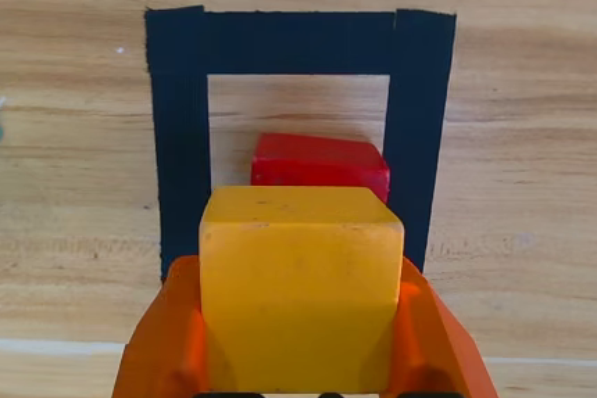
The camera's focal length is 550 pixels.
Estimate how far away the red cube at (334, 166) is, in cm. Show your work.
True span: about 4.0 cm
Edge pixels: (252, 155), (388, 174)
Apparent span = sqrt((388 - 252)^2 + (174 - 155)^2) = 137 px
Distance from the camera = focal length * true span / apparent span = 550 * 4.0 / 137 = 16.1 cm
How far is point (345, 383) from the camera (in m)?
0.121
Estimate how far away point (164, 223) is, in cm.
20.9
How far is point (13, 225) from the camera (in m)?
0.212
